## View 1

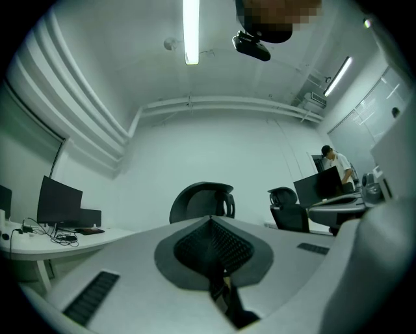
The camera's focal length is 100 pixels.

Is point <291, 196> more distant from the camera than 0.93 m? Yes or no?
No.

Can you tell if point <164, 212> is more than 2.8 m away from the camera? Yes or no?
No.

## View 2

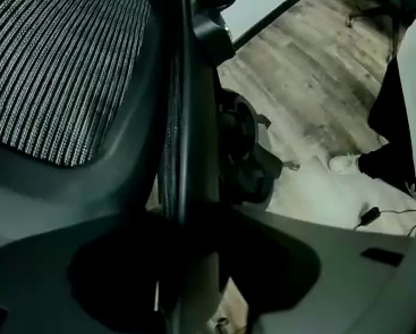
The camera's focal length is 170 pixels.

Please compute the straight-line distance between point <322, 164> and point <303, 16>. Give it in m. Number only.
1.08

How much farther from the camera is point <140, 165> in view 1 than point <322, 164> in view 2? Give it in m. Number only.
0.60

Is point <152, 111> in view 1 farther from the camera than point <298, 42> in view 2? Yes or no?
Yes.

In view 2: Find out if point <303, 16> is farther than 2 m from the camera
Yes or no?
No.

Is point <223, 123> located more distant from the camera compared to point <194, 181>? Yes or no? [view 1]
Yes.

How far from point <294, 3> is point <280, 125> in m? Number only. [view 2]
1.03

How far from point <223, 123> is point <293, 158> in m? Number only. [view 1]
1.62

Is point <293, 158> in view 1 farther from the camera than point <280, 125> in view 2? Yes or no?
Yes.

